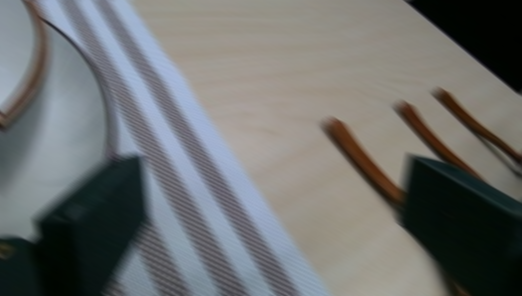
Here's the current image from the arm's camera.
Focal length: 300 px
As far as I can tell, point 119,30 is 8.3 inches from the camera.
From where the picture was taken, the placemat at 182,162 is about 6.5 inches away.
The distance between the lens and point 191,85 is 8.1 inches.
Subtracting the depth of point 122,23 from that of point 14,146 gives -5.6 inches.
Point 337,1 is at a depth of 16.1 inches.
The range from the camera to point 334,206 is 7.5 inches.
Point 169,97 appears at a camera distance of 7.5 inches.
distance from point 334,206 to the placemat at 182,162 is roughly 3.8 inches
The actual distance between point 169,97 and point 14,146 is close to 4.8 inches.
